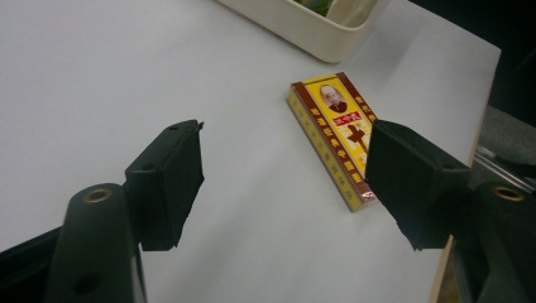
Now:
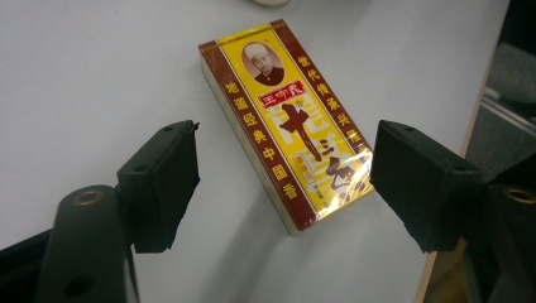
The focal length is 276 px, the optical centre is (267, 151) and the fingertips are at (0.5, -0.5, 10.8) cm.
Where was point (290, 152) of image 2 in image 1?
[355, 154]
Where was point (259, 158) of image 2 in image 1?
[335, 156]
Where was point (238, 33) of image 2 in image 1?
[316, 78]
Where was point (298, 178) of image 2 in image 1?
[361, 170]
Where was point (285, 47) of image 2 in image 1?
[346, 89]
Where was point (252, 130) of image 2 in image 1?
[329, 138]
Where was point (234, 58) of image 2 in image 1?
[314, 93]
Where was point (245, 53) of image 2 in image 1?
[321, 91]
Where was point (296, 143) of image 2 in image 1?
[358, 149]
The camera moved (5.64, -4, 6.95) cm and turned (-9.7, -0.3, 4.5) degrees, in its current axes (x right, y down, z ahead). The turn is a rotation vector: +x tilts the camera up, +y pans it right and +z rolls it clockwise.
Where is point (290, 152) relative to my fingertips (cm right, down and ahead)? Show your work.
In image 1: (355, 154)
Lens distortion: small
With the camera's turn undone = (355, 154) rotated by (9.7, 0.3, -4.5) degrees = (356, 100)
Shift in x = 356 - 290 = 66 px
Pixels from centre = 356 - 267 = 89 px
Depth = (focal length * move right - pixels from centre * move ahead) / shift = (276 * 5.64 - 89 * 6.95) / 66 = (1556.64 - 618.55) / 66 = 938.09 / 66 = 14.2 cm
Right of the camera = (x - centre x) * depth / focal length = (290 - 267) * 14.2 / 276 = 1.2 cm
Down from the camera = (y - centre y) * depth / focal length = (152 - 151) * 14.2 / 276 = 0.1 cm
Offset = (right, down, depth) - fingertips = (1.2, 0.1, 14.2) - (0.5, -0.5, 10.8) = (0.7, 0.6, 3.4) cm
Between the fingers? no
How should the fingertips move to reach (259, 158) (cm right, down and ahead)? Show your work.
In image 1: (335, 156)
Lens distortion: small
With the camera's turn undone = (335, 156) rotated by (9.7, 0.3, -4.5) degrees = (336, 103)
Shift in x = 336 - 259 = 77 px
Pixels from centre = 336 - 267 = 69 px
Depth = (focal length * move right - pixels from centre * move ahead) / shift = (276 * 5.64 - 69 * 6.95) / 77 = (1556.64 - 479.55) / 77 = 1077.09 / 77 = 14.0 cm
Right of the camera = (x - centre x) * depth / focal length = (259 - 267) * 14.0 / 276 = -0.4 cm
Down from the camera = (y - centre y) * depth / focal length = (158 - 151) * 14.0 / 276 = 0.4 cm
Offset = (right, down, depth) - fingertips = (-0.4, 0.4, 14.0) - (0.5, -0.5, 10.8) = (-0.9, 0.9, 3.2) cm
Between the fingers? no
